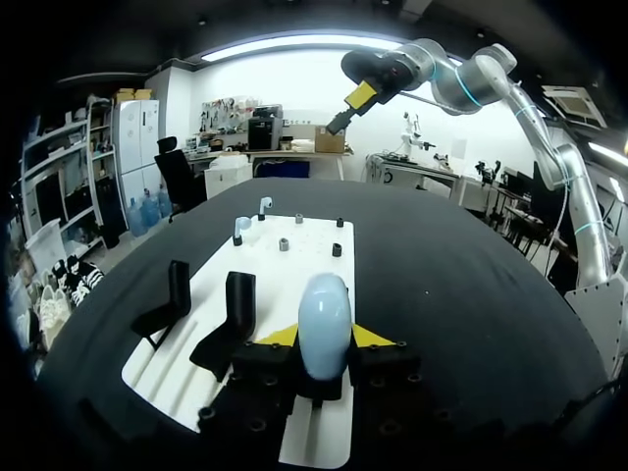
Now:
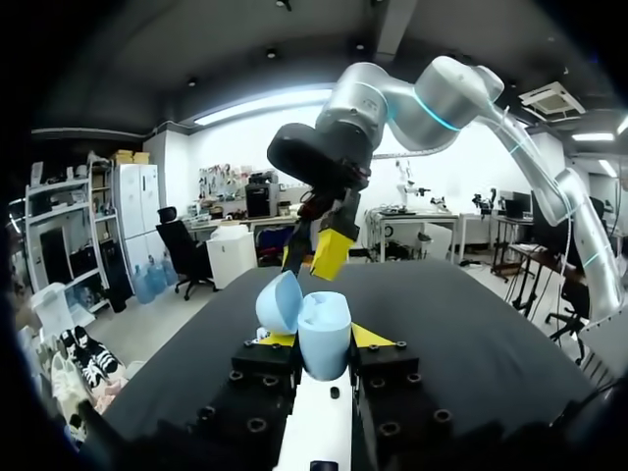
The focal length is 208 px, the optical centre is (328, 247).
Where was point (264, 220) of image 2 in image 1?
[264, 152]
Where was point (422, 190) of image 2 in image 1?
[427, 145]
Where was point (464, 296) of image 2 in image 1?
[459, 219]
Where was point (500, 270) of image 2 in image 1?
hidden
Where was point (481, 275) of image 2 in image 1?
hidden
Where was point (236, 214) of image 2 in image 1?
[237, 146]
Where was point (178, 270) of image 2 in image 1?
[173, 200]
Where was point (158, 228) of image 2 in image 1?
[156, 158]
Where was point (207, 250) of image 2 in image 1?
[204, 179]
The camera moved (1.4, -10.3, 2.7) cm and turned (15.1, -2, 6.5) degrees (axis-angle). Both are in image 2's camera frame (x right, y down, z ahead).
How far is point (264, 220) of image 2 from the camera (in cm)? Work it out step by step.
In image 1: (264, 152)
Lens distortion: too large to triangulate
Depth ~ 248.9 cm
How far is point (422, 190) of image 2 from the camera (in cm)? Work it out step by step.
In image 1: (427, 145)
Lens distortion: too large to triangulate
Depth ~ 236.4 cm
